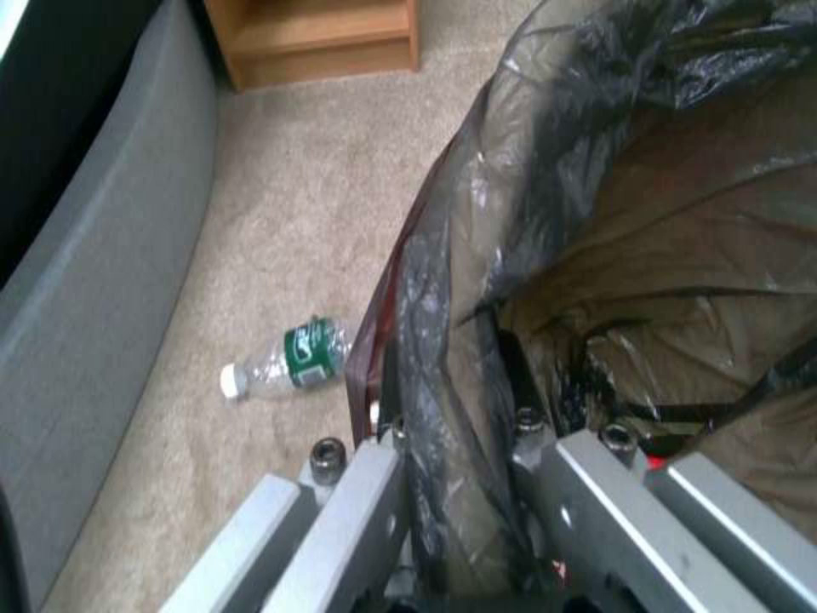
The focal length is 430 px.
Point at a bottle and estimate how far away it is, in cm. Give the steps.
Position in the image: (307, 358)
Endpoints: (225, 396), (350, 334)
Size in pixels = sqrt((350 - 225)^2 + (396 - 334)^2) = 140 px
Physical size ≈ 18.5 cm
Depth = focal length * physical size / size in pixels = 430 * 18.5 / 140 = 56.8 cm
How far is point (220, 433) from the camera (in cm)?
57.7
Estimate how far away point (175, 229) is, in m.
0.659
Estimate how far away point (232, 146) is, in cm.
85.3
